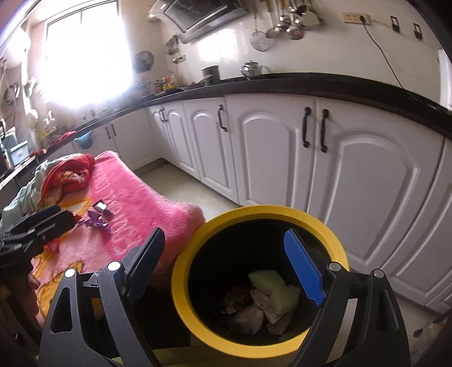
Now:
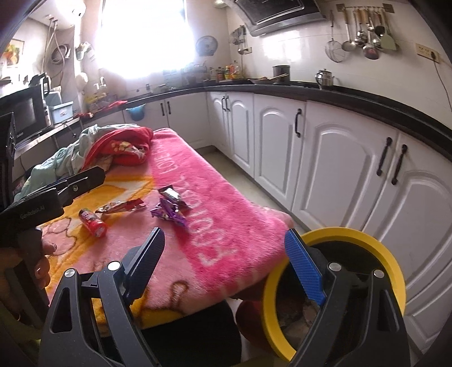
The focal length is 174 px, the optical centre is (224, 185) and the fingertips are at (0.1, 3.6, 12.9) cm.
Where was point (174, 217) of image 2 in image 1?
[98, 223]
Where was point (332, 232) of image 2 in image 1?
[245, 211]
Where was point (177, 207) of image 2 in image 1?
[101, 215]
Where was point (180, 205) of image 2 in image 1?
[105, 213]
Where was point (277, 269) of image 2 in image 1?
[185, 252]
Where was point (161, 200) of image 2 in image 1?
[90, 212]
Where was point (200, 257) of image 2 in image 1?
[115, 249]
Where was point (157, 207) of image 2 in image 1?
[88, 218]
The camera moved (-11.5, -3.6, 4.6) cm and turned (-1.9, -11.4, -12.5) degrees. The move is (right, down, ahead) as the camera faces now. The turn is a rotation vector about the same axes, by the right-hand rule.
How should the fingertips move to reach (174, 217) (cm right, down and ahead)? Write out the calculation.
In image 1: (98, 223)
Lens distortion: too large to triangulate
Depth by eye: about 26.1 cm
Right of the camera: about -7.9 cm
Down from the camera: about 5.0 cm
From the fingertips = (right, down, depth) - fingertips = (-7.9, 5.0, 26.1) - (0.1, 3.6, 12.9) = (-8.0, 1.4, 13.2) cm
If I closed now, would that point be between the fingertips? no
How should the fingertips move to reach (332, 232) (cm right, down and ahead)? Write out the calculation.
In image 1: (245, 211)
Lens distortion: too large to triangulate
Depth by eye: about 28.0 cm
Right of the camera: about 20.9 cm
Down from the camera: about 9.0 cm
From the fingertips = (right, down, depth) - fingertips = (20.9, 9.0, 28.0) - (0.1, 3.6, 12.9) = (20.8, 5.4, 15.1) cm
If I closed now, would that point be between the fingertips? no
